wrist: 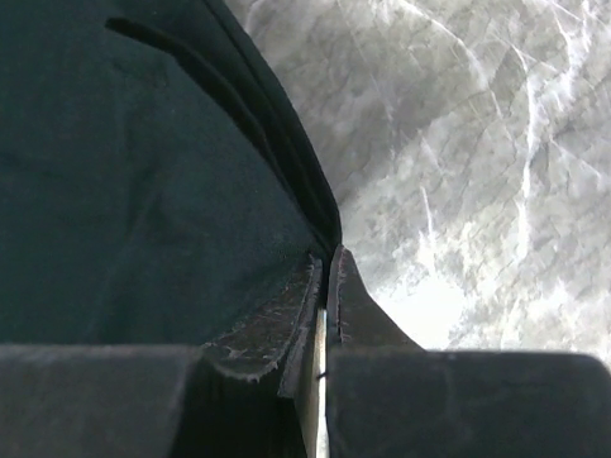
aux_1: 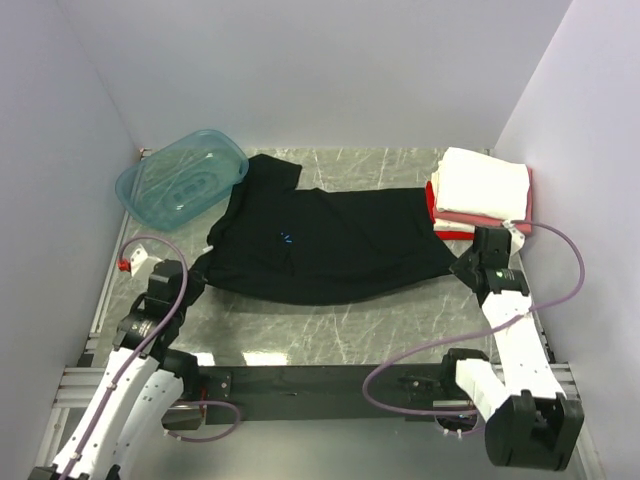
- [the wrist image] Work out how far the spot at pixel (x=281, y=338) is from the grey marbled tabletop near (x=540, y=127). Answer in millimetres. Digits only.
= 183
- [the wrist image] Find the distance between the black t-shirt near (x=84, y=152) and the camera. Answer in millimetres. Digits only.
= 293
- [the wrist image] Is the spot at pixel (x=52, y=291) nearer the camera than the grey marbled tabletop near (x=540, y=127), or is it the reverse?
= grey marbled tabletop near (x=540, y=127)
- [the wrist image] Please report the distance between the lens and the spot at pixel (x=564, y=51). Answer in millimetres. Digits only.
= 205
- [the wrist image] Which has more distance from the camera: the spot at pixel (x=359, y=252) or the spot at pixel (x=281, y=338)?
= spot at pixel (x=359, y=252)
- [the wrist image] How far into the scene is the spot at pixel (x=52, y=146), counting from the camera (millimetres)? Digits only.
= 299
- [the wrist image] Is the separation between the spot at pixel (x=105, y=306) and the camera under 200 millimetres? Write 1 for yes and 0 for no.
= 0
